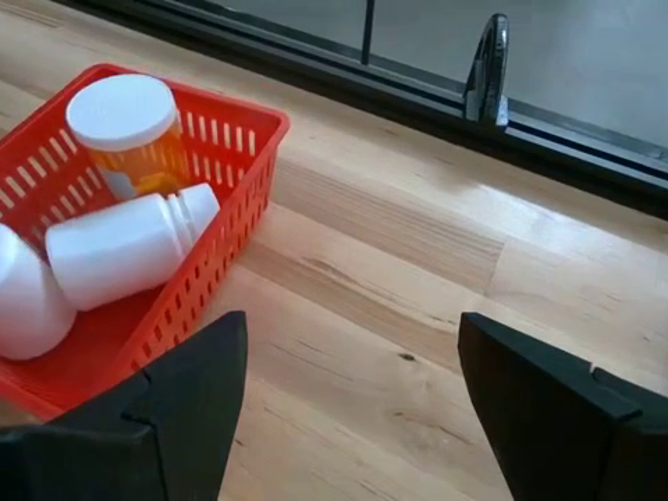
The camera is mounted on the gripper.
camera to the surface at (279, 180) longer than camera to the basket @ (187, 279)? yep
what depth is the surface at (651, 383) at I'd estimate 20.2 cm.
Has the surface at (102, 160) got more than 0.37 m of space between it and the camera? nope
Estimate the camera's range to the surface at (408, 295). It's about 22.2 cm away.
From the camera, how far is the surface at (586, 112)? Maybe 167.2 cm.
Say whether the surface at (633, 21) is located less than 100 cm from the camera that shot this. nope
